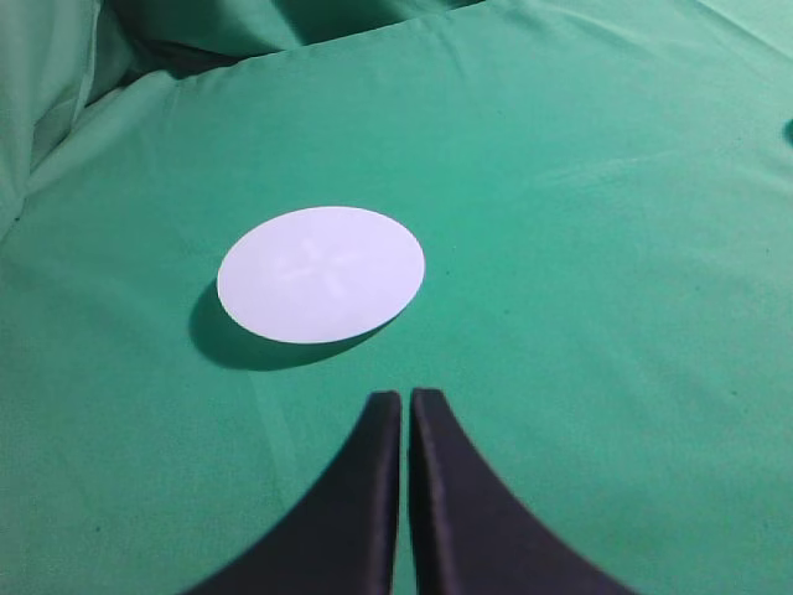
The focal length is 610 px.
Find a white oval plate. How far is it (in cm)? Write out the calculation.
Position in the image: (322, 274)
Edge pixels: (217, 288), (426, 262)
Size in the image = √((426 - 217)² + (288 - 262)²) = 211 px
True size ≈ 11.9 cm
Depth = focal length · true size / size in the image = 610 · 11.9 / 211 = 34.4 cm
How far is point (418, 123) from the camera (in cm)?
48.4
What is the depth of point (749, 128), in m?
0.39
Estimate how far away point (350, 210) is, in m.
0.39
